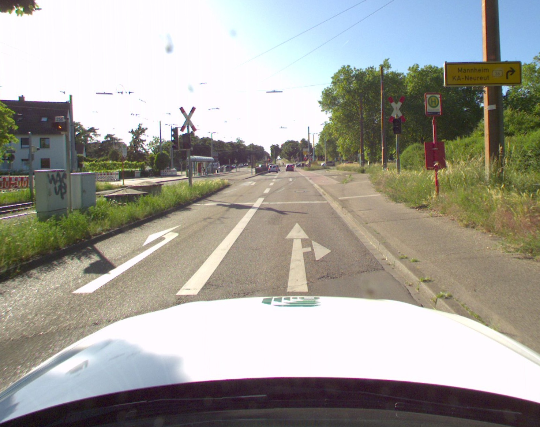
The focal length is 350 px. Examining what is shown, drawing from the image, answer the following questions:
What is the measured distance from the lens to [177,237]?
7.67 m

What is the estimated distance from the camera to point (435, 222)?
729 centimetres

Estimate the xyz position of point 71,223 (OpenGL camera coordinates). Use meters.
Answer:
(-3.83, -0.16, -7.18)

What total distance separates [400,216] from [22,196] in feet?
59.2

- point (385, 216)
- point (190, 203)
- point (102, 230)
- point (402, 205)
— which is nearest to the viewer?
point (102, 230)

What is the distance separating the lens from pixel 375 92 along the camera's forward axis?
165ft

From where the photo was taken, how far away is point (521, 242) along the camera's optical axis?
4608mm

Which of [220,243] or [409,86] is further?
[409,86]

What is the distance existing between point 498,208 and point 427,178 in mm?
4073

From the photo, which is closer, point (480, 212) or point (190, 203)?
point (480, 212)

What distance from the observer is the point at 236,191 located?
65.1 ft

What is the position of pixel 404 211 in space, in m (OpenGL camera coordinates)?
(3.48, 0.07, -9.05)

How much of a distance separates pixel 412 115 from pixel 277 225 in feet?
166

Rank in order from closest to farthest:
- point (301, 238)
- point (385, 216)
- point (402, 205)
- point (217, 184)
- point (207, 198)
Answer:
point (301, 238)
point (385, 216)
point (402, 205)
point (207, 198)
point (217, 184)

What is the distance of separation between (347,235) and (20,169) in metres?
52.7

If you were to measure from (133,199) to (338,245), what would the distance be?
8413mm

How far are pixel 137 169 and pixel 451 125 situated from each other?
51.5m

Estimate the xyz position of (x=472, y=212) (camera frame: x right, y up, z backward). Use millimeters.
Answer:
(3773, 27, -6476)

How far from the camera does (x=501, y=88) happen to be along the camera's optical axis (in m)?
57.5

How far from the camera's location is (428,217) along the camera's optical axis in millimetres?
8000

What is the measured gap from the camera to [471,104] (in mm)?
61651

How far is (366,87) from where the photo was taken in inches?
1962

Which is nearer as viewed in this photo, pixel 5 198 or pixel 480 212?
pixel 480 212
